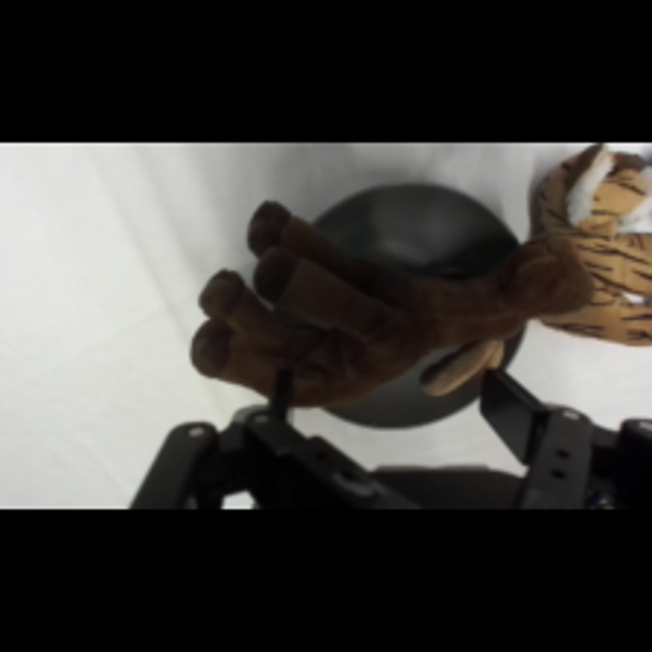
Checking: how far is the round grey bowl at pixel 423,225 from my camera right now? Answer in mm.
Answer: 259mm
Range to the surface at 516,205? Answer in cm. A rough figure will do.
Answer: 27cm
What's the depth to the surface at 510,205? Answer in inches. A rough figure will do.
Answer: 11in
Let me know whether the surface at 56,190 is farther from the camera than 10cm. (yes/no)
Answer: yes
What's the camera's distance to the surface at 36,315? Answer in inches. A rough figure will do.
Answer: 12in
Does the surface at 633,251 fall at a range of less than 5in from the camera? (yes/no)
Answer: no
